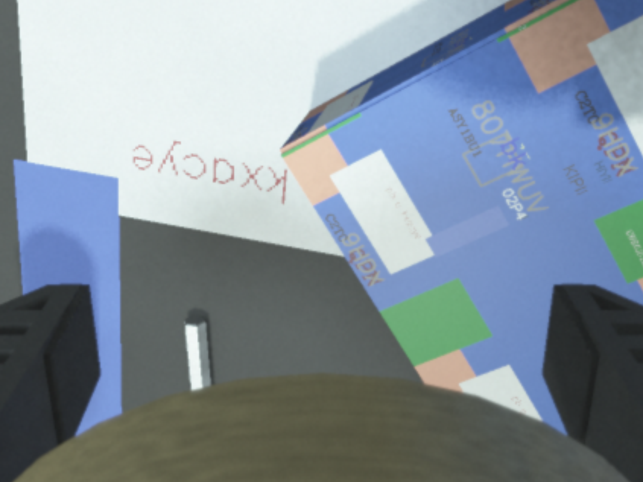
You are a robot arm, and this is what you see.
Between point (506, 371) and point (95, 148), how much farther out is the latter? Just about 3.3 cm.
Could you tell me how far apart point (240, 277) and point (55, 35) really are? It comes to 8.2 cm.
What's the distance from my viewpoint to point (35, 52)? Close to 20.9 cm.
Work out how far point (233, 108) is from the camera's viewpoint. That's 20.4 cm.
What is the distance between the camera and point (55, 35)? I'd estimate 20.6 cm.
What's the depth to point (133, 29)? That's 20.0 cm.
